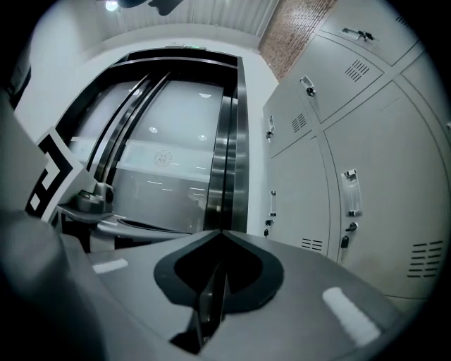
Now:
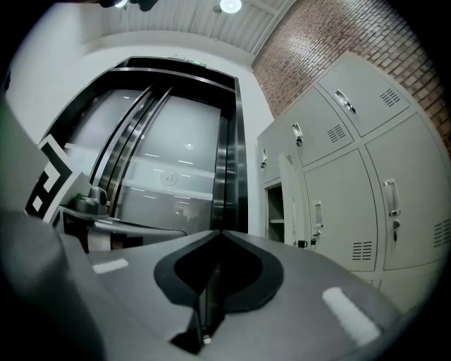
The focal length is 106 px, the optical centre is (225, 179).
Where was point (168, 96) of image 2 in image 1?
[167, 81]
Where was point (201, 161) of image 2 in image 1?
[199, 140]
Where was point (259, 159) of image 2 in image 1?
[265, 131]
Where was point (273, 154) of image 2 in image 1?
[280, 120]
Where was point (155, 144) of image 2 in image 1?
[150, 126]
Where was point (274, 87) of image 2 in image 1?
[282, 62]
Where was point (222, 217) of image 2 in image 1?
[220, 202]
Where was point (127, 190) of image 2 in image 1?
[121, 173]
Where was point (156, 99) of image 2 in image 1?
[154, 85]
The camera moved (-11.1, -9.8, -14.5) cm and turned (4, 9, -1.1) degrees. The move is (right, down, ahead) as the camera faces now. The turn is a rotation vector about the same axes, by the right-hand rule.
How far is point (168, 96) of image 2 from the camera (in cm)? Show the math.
Same point in image 1: (167, 81)
Lens distortion: too large to triangulate
Estimated depth ≈ 100.2 cm
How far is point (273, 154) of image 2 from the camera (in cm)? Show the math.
Same point in image 1: (280, 120)
Lens distortion: too large to triangulate
Estimated depth ≈ 66.8 cm
